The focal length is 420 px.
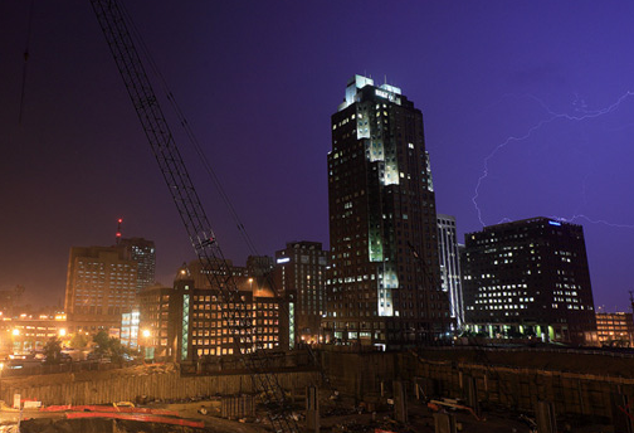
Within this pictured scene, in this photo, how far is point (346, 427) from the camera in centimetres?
4882

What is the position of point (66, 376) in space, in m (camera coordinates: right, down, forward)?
(-35.59, 23.00, 58.00)

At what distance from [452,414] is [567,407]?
96.7ft

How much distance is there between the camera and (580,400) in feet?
172

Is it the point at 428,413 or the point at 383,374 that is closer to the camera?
the point at 428,413

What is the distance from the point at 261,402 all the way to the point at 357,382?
18459 mm

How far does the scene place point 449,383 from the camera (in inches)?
2679

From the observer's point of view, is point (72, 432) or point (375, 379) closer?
point (72, 432)

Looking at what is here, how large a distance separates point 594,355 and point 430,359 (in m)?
25.3

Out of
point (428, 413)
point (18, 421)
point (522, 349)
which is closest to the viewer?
point (18, 421)

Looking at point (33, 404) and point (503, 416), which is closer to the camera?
point (33, 404)

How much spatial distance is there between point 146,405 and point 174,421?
47.2 ft

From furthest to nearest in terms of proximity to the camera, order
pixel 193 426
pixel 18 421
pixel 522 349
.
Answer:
pixel 522 349
pixel 193 426
pixel 18 421

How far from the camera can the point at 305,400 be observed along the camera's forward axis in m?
68.6

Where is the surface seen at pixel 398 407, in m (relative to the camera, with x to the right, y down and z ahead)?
(10.10, 24.15, 52.42)

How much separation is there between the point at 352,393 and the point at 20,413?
51.1 metres

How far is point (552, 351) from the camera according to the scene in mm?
65406

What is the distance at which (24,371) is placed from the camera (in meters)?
58.0

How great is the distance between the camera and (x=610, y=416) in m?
49.0

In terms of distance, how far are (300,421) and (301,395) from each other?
1750 cm

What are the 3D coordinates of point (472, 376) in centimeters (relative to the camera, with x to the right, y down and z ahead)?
(2234, 2347, 6090)

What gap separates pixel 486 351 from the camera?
7121 centimetres

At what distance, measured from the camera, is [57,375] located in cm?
5718
